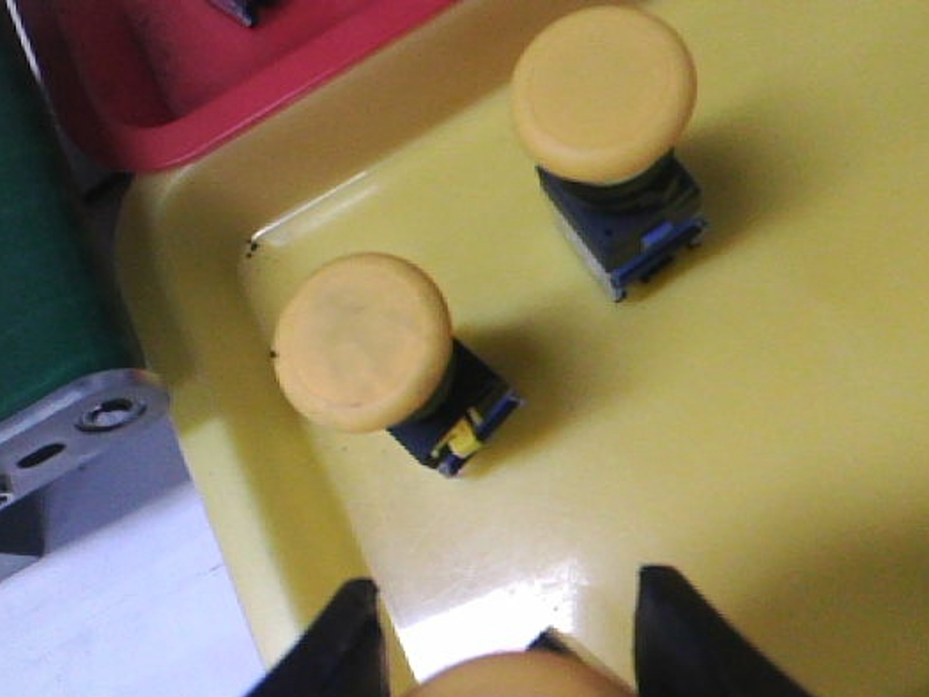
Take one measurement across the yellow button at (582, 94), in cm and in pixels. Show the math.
Physical size: about 3.8 cm
Endpoints: (512, 94), (694, 94)
Size in the image = 694 - 512 = 182 px
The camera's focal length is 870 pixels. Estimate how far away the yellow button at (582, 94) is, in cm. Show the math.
Distance from the camera = focal length * physical size / size in the image = 870 * 3.8 / 182 = 18.2 cm
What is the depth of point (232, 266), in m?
0.274
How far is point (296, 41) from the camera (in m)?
0.288
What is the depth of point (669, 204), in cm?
21.1
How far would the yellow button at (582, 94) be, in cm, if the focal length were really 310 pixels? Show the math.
Distance from the camera = focal length * physical size / size in the image = 310 * 3.8 / 182 = 6.5 cm
